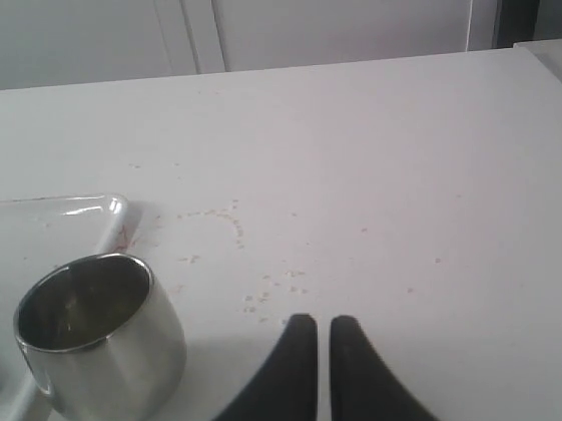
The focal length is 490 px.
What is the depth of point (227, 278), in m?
0.369
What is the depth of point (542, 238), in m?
0.389
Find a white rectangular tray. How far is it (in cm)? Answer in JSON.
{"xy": [45, 233], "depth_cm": 43.1}
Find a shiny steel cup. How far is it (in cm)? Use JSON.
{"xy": [101, 338], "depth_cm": 23.8}
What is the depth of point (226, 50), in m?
0.821
